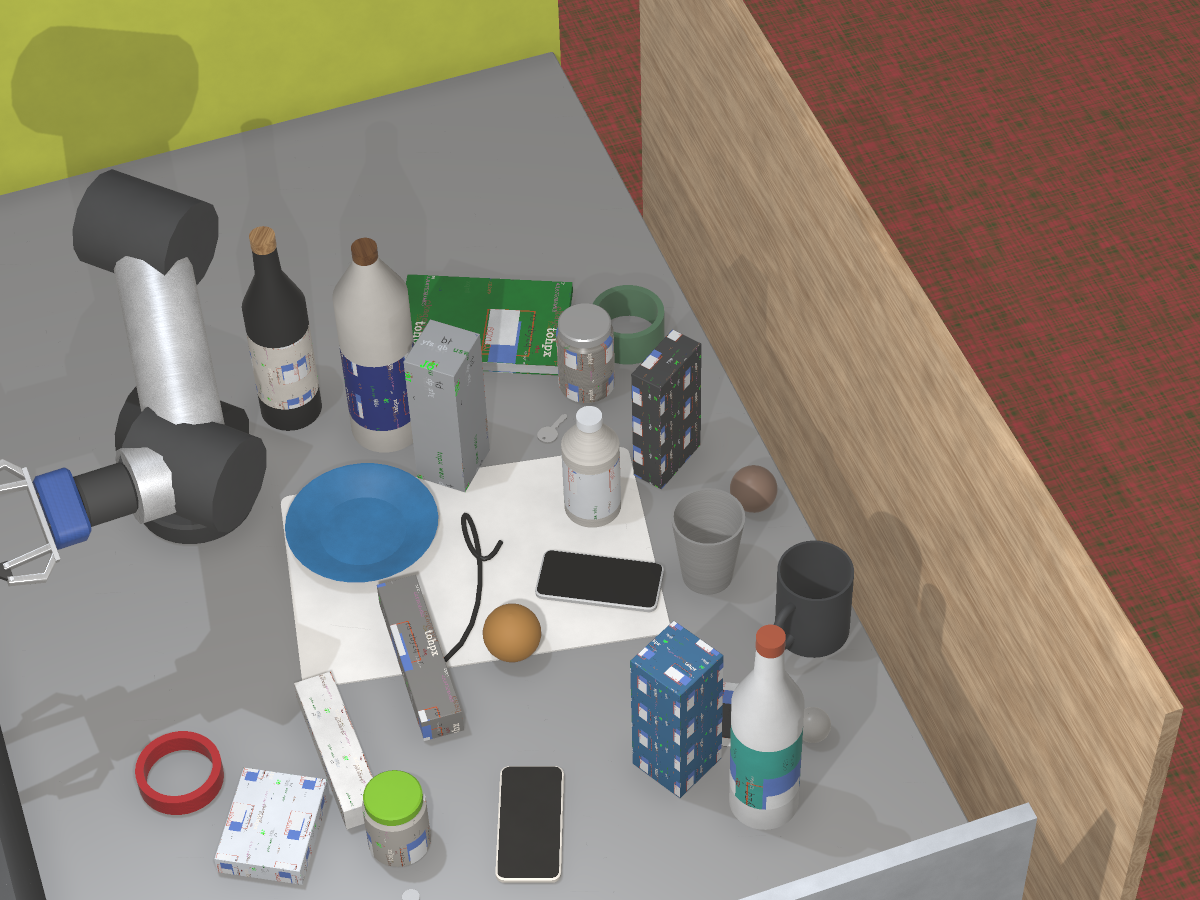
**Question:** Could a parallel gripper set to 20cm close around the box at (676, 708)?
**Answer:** Yes.

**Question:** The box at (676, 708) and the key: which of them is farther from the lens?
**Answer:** The key.

